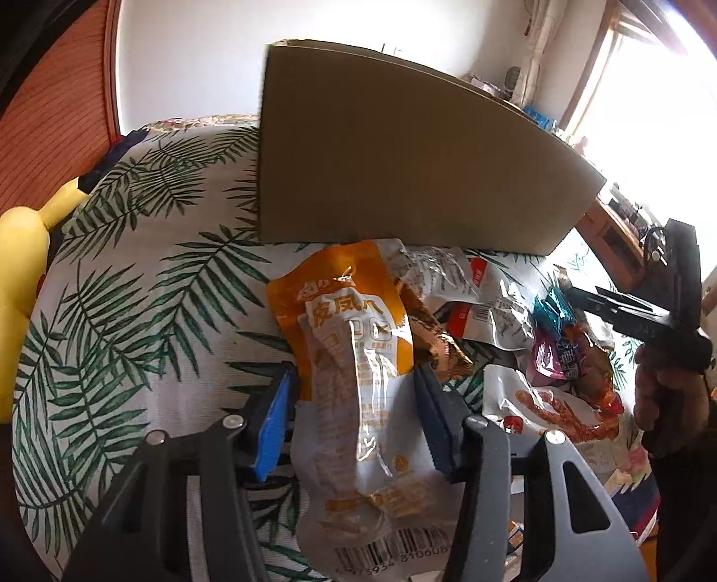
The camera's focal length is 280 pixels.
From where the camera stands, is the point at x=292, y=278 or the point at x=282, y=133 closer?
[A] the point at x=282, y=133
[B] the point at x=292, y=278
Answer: A
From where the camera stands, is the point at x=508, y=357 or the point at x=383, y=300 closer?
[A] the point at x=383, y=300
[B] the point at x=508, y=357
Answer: A
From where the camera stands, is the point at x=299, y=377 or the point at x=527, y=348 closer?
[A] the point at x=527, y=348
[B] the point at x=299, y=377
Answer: B
